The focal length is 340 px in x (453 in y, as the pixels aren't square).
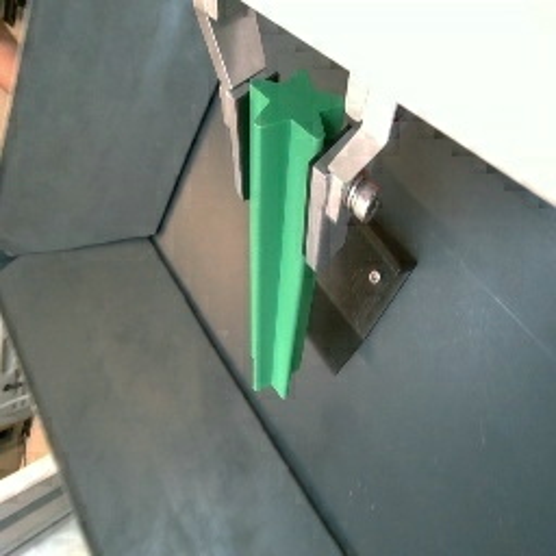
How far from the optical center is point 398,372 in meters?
0.329

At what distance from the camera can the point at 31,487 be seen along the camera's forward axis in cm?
41.8

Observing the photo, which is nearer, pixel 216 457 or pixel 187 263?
pixel 216 457

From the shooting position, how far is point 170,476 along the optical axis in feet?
1.269

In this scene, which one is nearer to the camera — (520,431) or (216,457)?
(520,431)

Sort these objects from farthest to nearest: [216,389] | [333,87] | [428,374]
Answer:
1. [216,389]
2. [333,87]
3. [428,374]

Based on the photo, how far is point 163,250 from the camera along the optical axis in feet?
1.631

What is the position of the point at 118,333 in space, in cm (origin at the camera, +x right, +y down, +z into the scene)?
(-20.5, 5.6, 45.1)

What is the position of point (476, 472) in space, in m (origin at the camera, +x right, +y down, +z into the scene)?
(0.182, 0.129, 0.297)

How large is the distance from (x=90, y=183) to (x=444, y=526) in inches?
20.23

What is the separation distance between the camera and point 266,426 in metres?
0.417

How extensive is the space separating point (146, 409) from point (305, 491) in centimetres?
20.4

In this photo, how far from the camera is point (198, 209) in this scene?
1.497 feet

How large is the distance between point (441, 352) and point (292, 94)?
0.841 ft

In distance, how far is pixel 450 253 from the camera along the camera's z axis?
0.982ft

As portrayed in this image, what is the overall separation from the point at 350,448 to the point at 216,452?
0.509 feet

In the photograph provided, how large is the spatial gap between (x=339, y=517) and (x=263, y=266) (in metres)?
0.305

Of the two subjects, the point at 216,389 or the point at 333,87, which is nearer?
the point at 333,87

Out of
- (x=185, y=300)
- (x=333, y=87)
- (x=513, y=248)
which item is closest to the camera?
(x=513, y=248)

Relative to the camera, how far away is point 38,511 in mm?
401

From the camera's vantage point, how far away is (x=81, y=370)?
43.2 cm

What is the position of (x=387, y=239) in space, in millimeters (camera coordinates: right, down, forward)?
(102, -25, 297)

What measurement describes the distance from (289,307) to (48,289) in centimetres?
44.6
